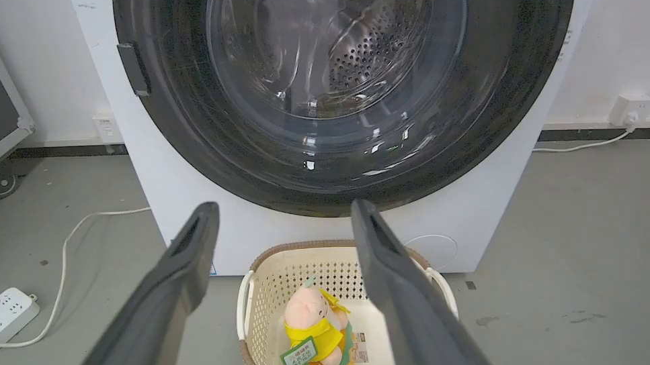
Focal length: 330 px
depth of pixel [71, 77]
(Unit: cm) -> 93.8 cm
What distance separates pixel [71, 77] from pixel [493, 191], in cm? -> 117.7 cm
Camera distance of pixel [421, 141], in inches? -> 17.6 in
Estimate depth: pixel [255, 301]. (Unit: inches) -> 20.2 in
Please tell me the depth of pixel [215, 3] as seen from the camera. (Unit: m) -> 0.382 m
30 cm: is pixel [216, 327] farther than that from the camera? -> yep
